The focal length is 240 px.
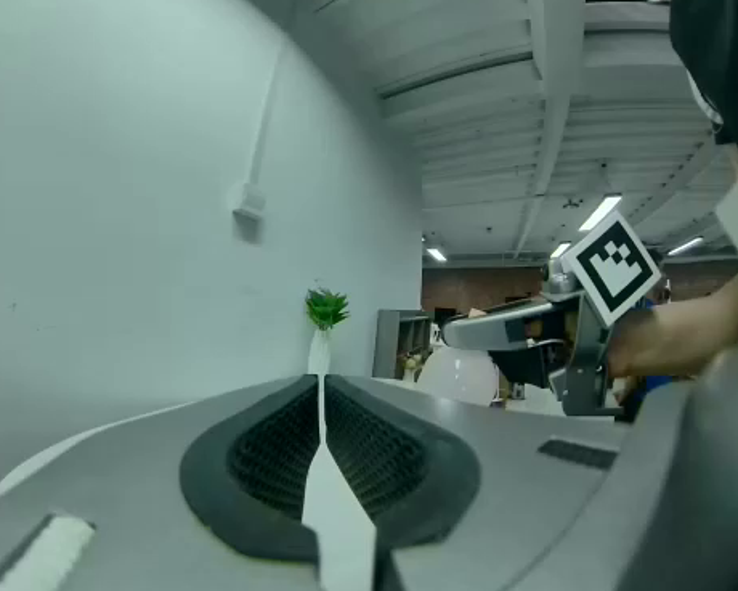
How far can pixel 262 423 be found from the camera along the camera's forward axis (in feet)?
0.237

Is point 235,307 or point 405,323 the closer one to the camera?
point 235,307

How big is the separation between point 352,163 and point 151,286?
3.586 ft

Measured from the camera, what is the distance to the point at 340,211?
1082mm

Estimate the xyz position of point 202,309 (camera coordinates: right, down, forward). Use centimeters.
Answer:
(-42.5, 4.8, 53.7)

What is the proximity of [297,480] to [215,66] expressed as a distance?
3.047ft

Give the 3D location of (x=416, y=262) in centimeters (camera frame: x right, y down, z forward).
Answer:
(43.1, -29.0, 220.2)

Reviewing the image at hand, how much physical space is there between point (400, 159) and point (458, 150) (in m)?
0.816

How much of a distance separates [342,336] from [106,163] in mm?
1082

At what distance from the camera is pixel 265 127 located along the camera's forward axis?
64.1 cm

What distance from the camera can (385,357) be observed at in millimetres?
1440

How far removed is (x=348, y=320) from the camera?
119.8 cm

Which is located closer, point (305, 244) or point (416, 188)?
point (305, 244)

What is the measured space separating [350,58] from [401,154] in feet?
2.946

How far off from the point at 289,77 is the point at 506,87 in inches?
53.59

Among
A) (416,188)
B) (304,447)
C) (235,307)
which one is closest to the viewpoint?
(304,447)

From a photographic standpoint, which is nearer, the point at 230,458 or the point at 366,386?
the point at 230,458

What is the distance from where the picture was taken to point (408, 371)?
1582mm

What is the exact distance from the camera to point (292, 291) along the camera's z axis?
2.747 ft

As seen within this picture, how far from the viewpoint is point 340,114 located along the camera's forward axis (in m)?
1.038

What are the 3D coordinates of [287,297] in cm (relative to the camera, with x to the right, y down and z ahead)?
(-28.3, 1.3, 82.1)

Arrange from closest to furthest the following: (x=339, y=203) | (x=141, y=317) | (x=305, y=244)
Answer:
(x=141, y=317), (x=305, y=244), (x=339, y=203)

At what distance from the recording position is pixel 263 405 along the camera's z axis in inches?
3.21
